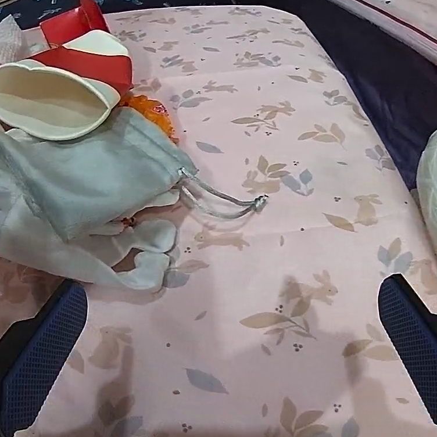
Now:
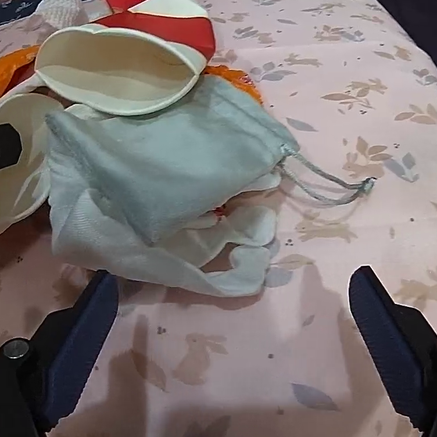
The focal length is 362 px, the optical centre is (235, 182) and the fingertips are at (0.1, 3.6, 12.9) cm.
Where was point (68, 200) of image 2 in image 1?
[5, 207]
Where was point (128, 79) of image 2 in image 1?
[57, 107]
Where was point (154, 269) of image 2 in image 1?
[74, 266]
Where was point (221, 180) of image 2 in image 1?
[125, 195]
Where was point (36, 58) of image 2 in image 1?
out of view
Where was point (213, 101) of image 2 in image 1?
[126, 130]
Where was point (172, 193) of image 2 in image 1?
[86, 204]
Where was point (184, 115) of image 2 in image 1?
[100, 141]
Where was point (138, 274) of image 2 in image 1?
[61, 270]
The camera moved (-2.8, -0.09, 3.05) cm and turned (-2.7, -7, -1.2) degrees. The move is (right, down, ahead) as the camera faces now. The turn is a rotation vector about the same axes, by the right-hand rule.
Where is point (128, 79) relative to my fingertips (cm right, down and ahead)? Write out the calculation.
Match in image 1: (57, 107)
Lens distortion: too large to triangulate
Depth ≈ 15.2 cm
Right of the camera ≈ -4.8 cm
Down from the camera ≈ -4.6 cm
Offset = (right, down, depth) − fingertips = (-4.8, -4.6, 15.2) − (0.1, 3.6, 12.9) = (-4.9, -8.2, 2.3) cm
Between the fingers? no
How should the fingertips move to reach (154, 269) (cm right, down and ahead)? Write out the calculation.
Match in image 1: (74, 266)
Lens distortion: too large to triangulate
Depth ≈ 12.2 cm
Right of the camera ≈ -2.8 cm
Down from the camera ≈ 3.1 cm
Offset = (right, down, depth) − fingertips = (-2.8, 3.1, 12.2) − (0.1, 3.6, 12.9) = (-2.9, -0.5, -0.7) cm
Between the fingers? maybe
